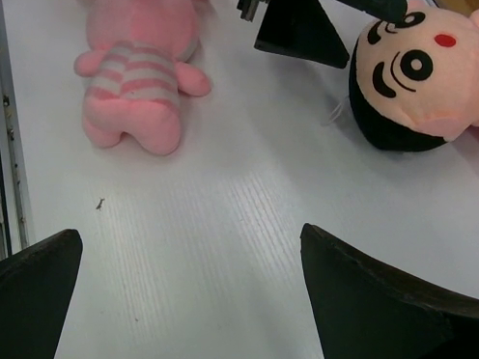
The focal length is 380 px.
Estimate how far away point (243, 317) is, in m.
0.304
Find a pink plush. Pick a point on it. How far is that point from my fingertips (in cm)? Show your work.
Where the fingertips would meet: at (189, 236), depth ≈ 14.9 cm
Pink plush: at (141, 19), depth ≈ 35.4 cm
Ahead = object depth − fingertip depth = 35.4 − 14.9 = 20.5 cm
Right of the fingertips ≈ -5.2 cm
Down from the fingertips ≈ -17.5 cm
Distance = √(ahead² + right² + down²) = √(20.5² + (-5.2)² + (-17.5)²) = 27.5 cm
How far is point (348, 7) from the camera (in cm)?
40.8
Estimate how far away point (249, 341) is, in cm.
29.6
